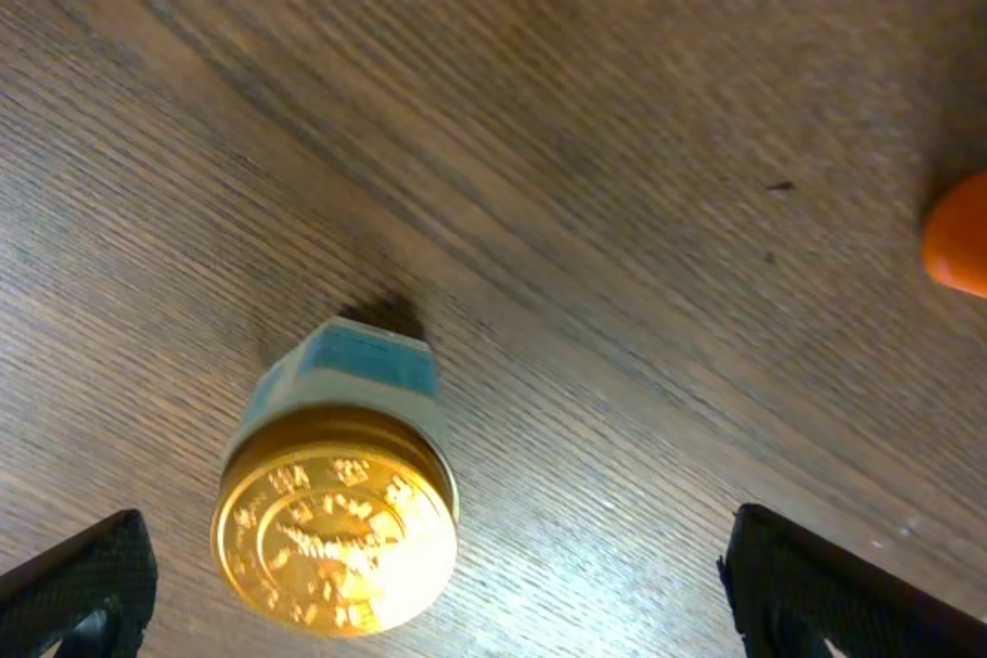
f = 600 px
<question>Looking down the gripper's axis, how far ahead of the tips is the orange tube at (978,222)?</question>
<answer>Approx. 5.1cm.</answer>
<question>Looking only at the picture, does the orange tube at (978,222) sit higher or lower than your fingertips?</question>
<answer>In the picture, the orange tube at (978,222) appears higher than the fingertips.</answer>
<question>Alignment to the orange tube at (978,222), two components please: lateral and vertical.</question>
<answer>Roughly 11.3cm to the right and 3.8cm up.</answer>
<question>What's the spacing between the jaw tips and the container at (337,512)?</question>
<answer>I estimate 1.8cm.</answer>
